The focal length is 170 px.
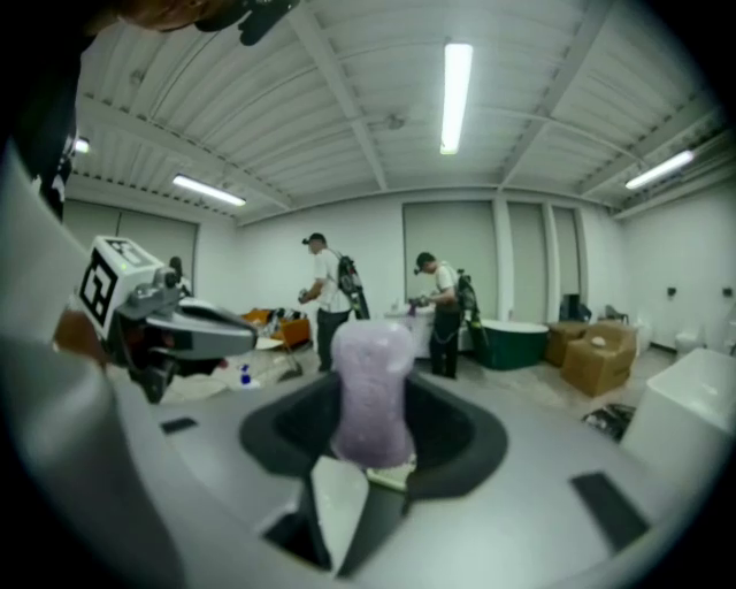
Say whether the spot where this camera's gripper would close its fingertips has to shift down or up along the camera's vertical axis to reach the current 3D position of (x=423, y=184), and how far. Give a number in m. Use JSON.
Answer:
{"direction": "up", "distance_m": 1.698}

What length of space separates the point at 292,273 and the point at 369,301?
1.756 meters

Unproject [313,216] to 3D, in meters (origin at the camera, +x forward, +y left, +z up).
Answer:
(3.222, 1.183, 1.434)

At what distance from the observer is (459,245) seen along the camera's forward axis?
2.648 metres

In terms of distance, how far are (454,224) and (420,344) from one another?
2019 mm

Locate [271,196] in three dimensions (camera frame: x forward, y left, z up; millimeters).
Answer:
(2618, 1793, 1647)

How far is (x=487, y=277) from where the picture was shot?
8.343 feet

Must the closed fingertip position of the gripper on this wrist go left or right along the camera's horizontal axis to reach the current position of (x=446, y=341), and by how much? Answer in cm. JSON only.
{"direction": "right", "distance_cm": 72.8}

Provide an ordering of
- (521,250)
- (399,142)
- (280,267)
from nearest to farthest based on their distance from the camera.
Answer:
(399,142)
(521,250)
(280,267)

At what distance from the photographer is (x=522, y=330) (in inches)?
68.73

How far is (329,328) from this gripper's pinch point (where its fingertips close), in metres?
1.761

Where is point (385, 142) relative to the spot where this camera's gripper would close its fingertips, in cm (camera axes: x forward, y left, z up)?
(165.2, -17.5, 186.4)

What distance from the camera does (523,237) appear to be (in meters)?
2.312

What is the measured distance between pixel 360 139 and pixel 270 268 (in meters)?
3.183

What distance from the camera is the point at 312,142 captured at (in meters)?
1.679

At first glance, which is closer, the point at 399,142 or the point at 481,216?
the point at 399,142

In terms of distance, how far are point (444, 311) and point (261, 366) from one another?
2.685 meters

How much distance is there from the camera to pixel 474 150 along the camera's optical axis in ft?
5.627

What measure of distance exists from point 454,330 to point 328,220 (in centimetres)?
286.4

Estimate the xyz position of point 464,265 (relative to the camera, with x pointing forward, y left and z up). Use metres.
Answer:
(2.643, -1.516, 0.380)

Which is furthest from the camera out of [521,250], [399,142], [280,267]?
[280,267]

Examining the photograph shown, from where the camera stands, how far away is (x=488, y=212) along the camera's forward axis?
248.6cm

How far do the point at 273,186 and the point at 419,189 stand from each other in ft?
8.434

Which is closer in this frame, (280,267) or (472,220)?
(472,220)

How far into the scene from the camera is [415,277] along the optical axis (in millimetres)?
2855

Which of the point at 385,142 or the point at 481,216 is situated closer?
the point at 385,142

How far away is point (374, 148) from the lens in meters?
1.753
